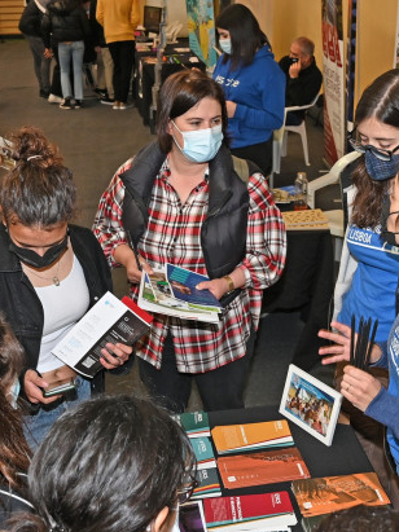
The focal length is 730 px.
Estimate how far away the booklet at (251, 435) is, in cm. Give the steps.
Endpoints: (212, 441), (291, 432)
True size ~ 25.1 cm
Size in the image = sqrt((291 - 212)**2 + (441 - 432)**2) = 80 px
Depth = focal length * true size / size in the image = 730 * 25.1 / 80 = 229.0 cm
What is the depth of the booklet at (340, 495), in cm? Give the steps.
Endpoints: (295, 500), (382, 486)
True size ~ 24.9 cm
Size in the image = sqrt((382 - 295)**2 + (500 - 486)**2) = 88 px
Depth = focal length * true size / size in the image = 730 * 24.9 / 88 = 206.6 cm
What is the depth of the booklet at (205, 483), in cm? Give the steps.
Endpoints: (189, 493), (221, 493)
True size ~ 9.5 cm
Size in the image = 221 - 189 = 32 px
Depth = focal length * true size / size in the image = 730 * 9.5 / 32 = 216.7 cm
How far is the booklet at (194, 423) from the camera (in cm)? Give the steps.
Endpoints: (174, 417), (208, 417)
True size ~ 11.2 cm
Size in the image = 208 - 174 = 34 px
Depth = focal length * true size / size in the image = 730 * 11.2 / 34 = 240.5 cm
